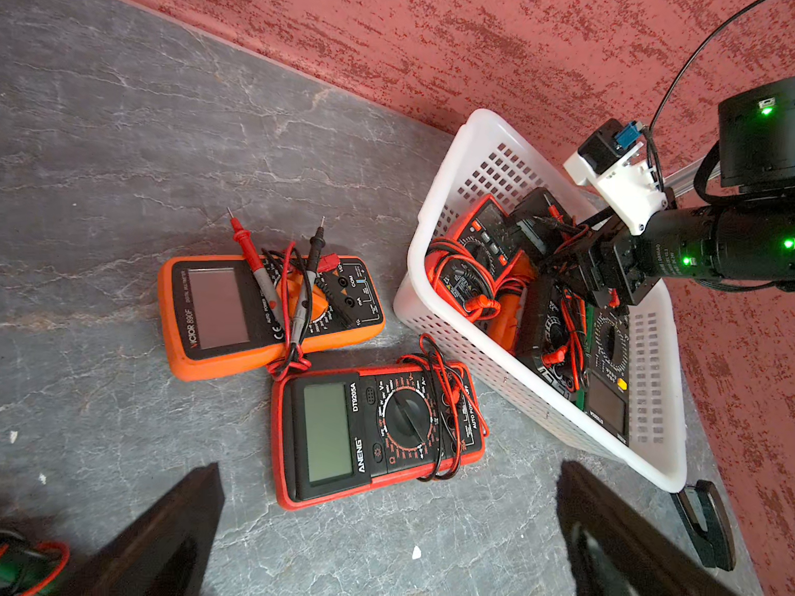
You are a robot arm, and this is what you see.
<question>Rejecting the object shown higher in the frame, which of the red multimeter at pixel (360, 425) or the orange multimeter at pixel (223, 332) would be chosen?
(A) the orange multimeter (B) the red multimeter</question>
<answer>(B) the red multimeter</answer>
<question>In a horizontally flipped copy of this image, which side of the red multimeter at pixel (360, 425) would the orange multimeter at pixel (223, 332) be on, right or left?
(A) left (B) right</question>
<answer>(B) right</answer>
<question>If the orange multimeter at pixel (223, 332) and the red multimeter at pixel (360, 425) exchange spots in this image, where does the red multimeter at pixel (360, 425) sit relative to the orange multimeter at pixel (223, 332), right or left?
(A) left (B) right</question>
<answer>(A) left</answer>
